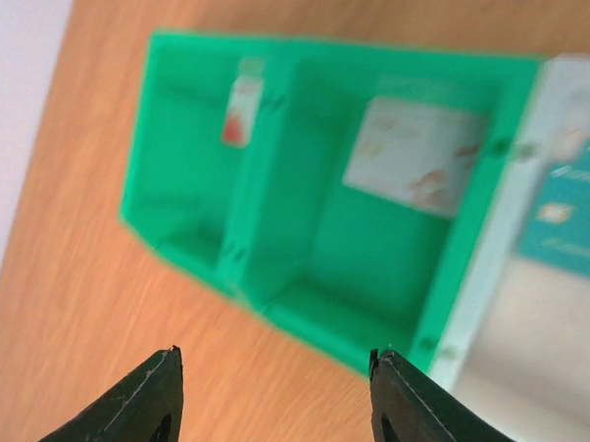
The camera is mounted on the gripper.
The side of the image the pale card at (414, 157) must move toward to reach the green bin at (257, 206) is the left.
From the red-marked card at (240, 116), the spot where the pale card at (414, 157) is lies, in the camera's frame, 4.5 in right, 2.0 in down and 3.2 in back.
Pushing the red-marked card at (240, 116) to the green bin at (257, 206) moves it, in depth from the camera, closer
